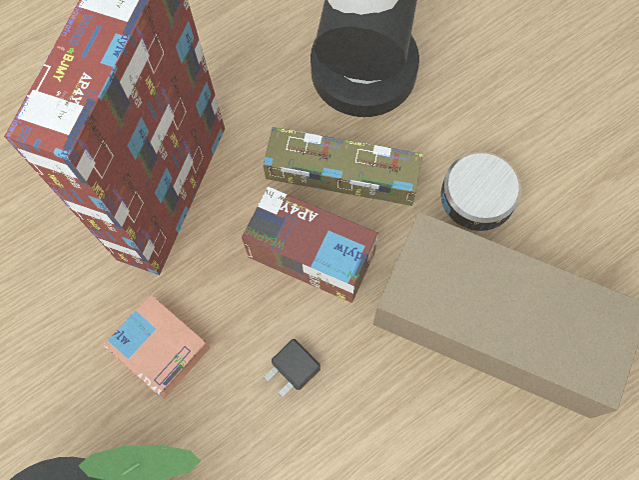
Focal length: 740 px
- the box seen at (157, 346) depth (from camera) (inches): 30.2
- the spot at (134, 342) z distance from camera (inches): 30.3
- the spot at (77, 400) camera depth (inches): 30.7
